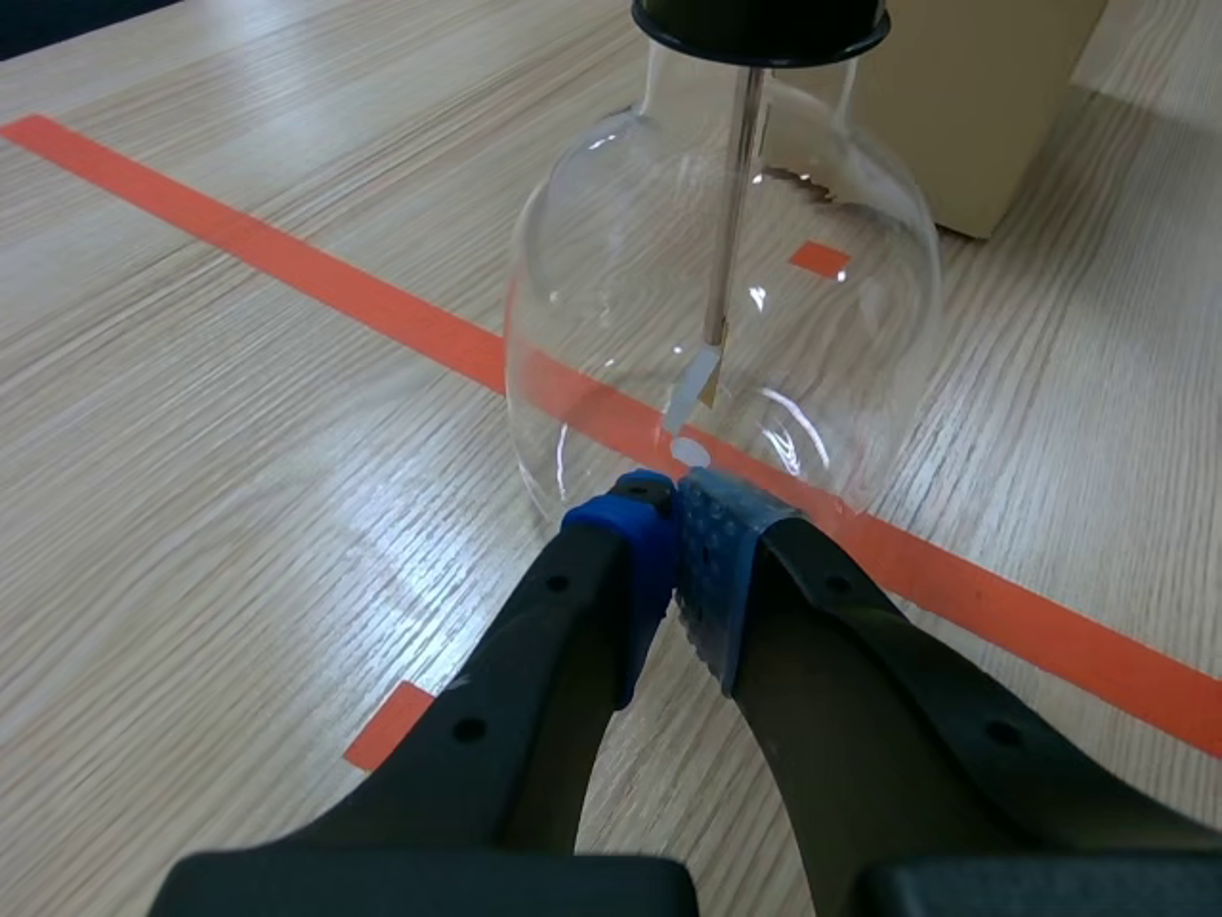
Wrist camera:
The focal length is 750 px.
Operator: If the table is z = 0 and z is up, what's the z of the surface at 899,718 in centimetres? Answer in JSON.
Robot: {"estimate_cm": 9.0}
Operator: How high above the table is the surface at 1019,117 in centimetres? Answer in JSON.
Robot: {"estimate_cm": 4.6}
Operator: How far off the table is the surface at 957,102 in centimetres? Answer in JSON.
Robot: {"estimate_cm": 4.5}
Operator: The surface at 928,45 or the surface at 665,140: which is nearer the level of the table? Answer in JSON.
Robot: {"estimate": "surface at 928,45"}
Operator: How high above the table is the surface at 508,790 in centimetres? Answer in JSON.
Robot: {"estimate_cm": 9.6}
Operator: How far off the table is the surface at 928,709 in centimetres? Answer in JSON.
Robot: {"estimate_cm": 9.4}
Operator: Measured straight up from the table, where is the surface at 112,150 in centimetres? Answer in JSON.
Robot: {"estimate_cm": 0.0}
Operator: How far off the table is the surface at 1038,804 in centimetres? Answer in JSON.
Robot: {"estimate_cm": 9.9}
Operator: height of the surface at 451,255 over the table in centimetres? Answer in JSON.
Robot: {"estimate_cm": 0.0}
